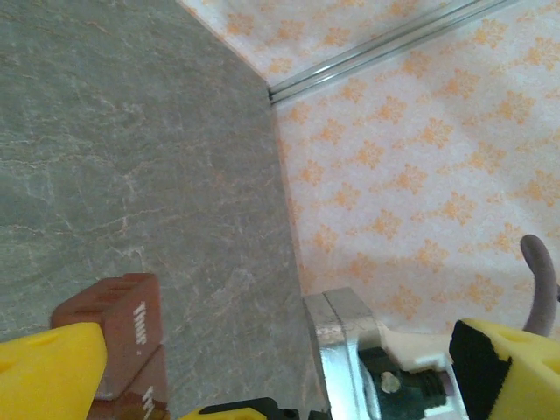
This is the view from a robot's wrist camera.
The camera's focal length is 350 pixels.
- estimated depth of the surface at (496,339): 76mm.
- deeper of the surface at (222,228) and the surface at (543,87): The surface at (543,87).
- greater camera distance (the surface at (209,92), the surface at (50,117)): The surface at (209,92).
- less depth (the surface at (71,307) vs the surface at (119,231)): The surface at (71,307).
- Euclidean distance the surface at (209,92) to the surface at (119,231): 282mm.
